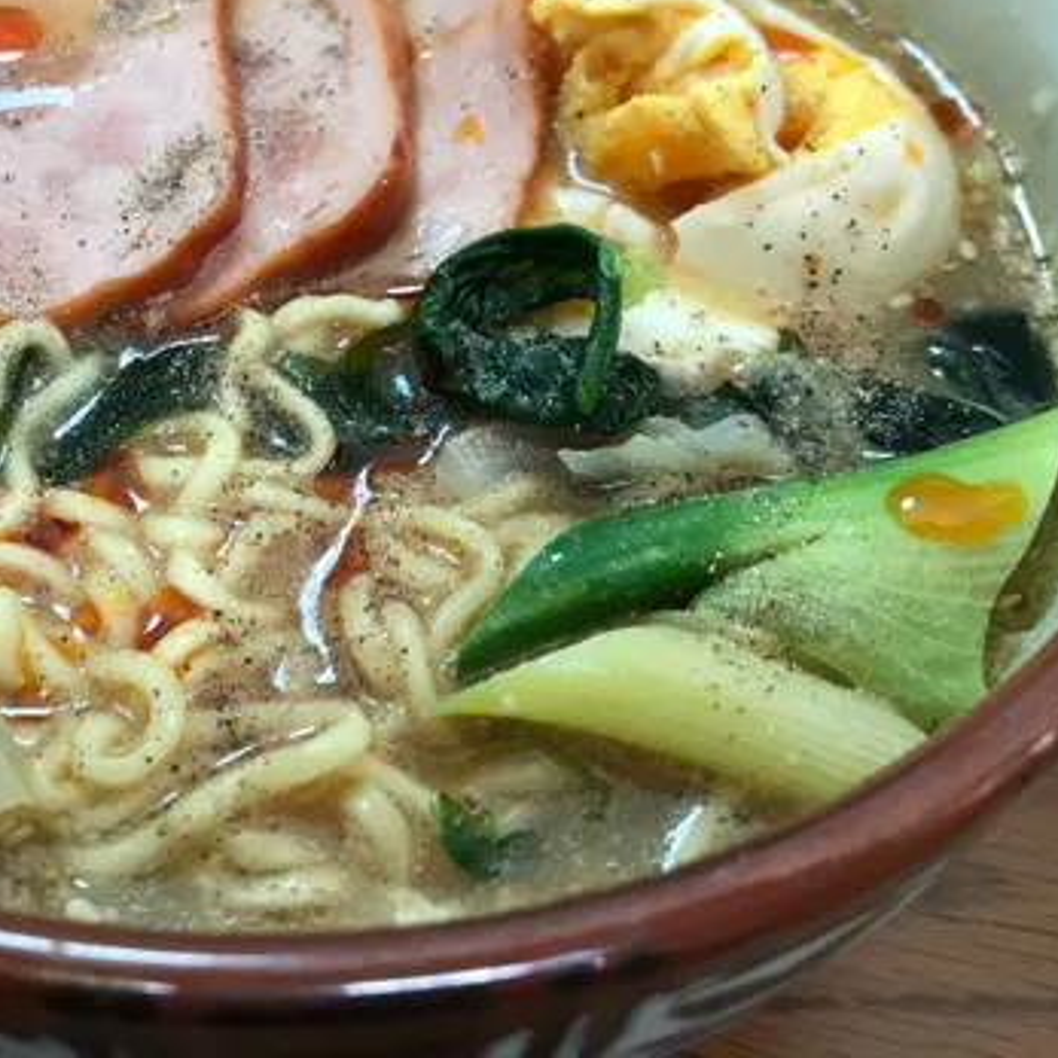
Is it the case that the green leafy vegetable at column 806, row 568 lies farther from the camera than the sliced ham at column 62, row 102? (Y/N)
N
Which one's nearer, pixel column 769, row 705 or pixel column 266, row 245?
The nearer one is pixel column 769, row 705.
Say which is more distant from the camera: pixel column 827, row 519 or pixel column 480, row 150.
It's pixel column 480, row 150.
